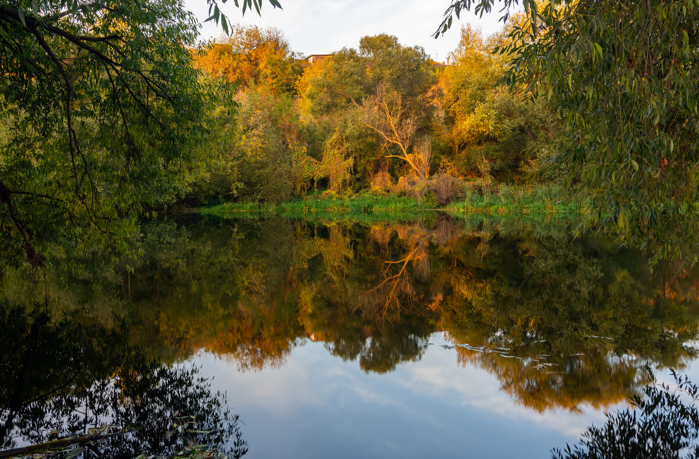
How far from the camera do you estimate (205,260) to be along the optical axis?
41.4ft

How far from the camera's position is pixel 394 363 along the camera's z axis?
18.6 ft

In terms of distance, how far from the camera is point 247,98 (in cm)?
3234

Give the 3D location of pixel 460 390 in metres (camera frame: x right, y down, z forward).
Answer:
(1.13, 1.64, 4.87)

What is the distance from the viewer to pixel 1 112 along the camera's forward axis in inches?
286

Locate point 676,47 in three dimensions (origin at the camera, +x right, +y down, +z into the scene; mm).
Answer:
(2764, -1538, 4031)

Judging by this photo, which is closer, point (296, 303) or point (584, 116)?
point (584, 116)

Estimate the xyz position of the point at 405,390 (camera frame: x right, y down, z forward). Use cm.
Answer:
(57, 166, 491)

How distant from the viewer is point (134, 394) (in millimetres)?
4449

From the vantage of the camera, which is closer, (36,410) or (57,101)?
(36,410)

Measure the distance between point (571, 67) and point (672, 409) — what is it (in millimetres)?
3209

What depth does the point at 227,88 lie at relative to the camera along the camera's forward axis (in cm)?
815

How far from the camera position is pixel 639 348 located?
5.71 meters

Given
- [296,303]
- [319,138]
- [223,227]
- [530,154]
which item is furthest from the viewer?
[319,138]

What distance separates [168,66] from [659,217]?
6.49m

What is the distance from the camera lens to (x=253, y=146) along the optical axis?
31.8 meters

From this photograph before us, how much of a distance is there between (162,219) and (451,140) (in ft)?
66.5

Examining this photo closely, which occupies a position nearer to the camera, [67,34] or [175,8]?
[67,34]

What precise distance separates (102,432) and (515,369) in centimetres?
402

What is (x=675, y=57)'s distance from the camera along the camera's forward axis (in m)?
4.16

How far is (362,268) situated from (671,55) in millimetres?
8437

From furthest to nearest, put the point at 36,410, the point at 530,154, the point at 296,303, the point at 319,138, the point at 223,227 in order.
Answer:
the point at 319,138, the point at 530,154, the point at 223,227, the point at 296,303, the point at 36,410

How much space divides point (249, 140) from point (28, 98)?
2539 cm
